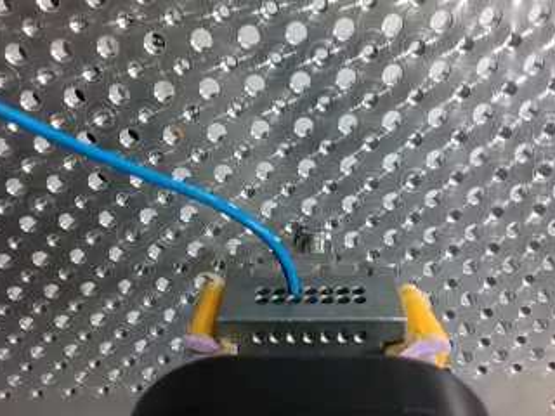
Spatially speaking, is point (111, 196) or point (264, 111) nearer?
point (264, 111)

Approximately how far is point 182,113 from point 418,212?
0.12 meters

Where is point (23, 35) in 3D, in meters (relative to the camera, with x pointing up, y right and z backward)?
(0.072, -0.107, -0.229)

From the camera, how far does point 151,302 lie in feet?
0.93

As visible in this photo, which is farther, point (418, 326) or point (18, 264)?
point (18, 264)

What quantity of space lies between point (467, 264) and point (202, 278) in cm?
13.8

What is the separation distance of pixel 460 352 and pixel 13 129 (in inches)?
10.04

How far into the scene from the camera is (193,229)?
264mm

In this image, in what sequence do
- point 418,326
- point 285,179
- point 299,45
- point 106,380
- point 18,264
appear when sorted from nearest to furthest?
point 418,326
point 299,45
point 285,179
point 18,264
point 106,380

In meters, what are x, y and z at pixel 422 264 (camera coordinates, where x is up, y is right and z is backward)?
(-0.029, 0.074, -0.264)

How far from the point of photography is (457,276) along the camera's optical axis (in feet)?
0.87

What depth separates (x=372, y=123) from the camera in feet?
0.77

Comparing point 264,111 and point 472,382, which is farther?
point 472,382

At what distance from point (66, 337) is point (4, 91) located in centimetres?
13.6

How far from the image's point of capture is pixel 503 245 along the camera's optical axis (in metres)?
0.26

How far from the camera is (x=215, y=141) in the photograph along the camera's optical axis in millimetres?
243

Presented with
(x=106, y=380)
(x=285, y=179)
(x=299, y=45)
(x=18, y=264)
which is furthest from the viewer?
(x=106, y=380)

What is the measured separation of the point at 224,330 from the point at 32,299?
0.21 meters

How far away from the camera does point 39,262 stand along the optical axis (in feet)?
0.91

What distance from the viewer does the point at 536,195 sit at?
9.65 inches

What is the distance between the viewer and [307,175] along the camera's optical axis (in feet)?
0.81

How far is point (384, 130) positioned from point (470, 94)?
0.04 metres

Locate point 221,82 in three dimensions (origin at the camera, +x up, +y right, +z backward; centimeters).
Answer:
(5.5, -2.4, -23.2)
